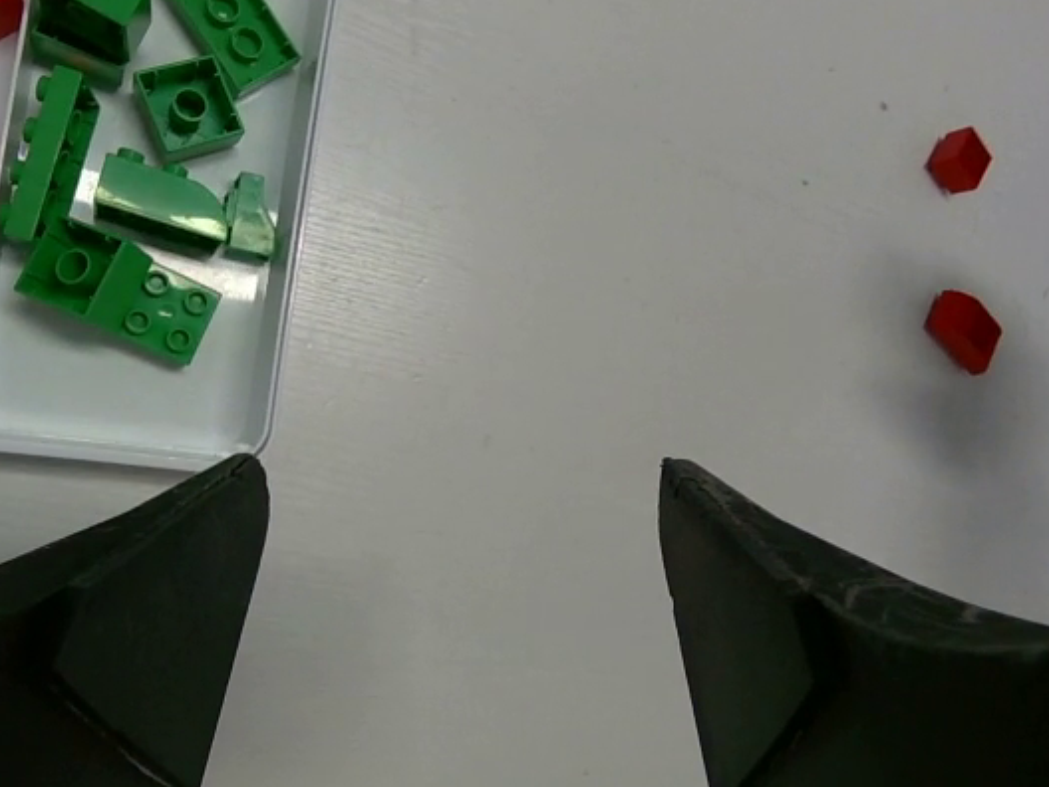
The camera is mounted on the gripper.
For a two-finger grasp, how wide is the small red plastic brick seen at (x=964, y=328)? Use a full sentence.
Width-wise, the small red plastic brick seen at (x=964, y=328) comes in at 3.9cm.
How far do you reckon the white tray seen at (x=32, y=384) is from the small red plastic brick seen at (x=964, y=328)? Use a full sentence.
From the white tray seen at (x=32, y=384) to the small red plastic brick seen at (x=964, y=328) it is 56.9cm.
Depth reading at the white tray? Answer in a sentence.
The distance from the camera to the white tray comes out to 29.7cm.
